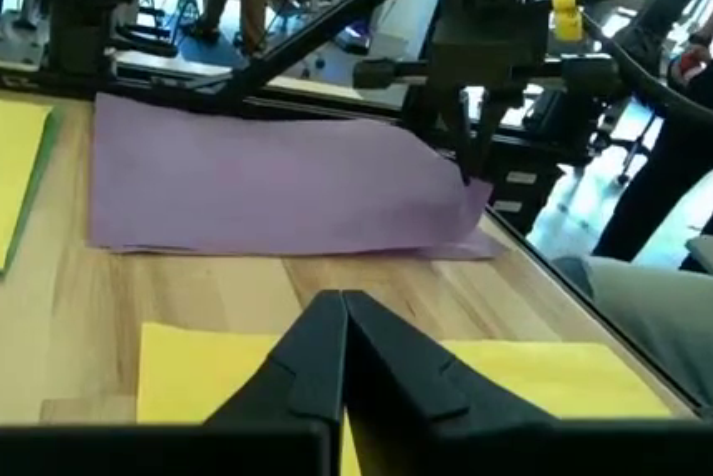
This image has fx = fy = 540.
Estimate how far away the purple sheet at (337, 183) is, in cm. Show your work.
True span ≈ 31.1 cm
Edge pixels: (91, 172), (490, 191)
Apparent span = √((490 - 91)² + (191 - 172)²) = 399 px
Distance from the camera = focal length · true span / apparent span = 540 · 31.1 / 399 = 42.1 cm
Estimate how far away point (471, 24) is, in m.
0.35
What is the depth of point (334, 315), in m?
0.09
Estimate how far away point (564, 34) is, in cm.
35.6
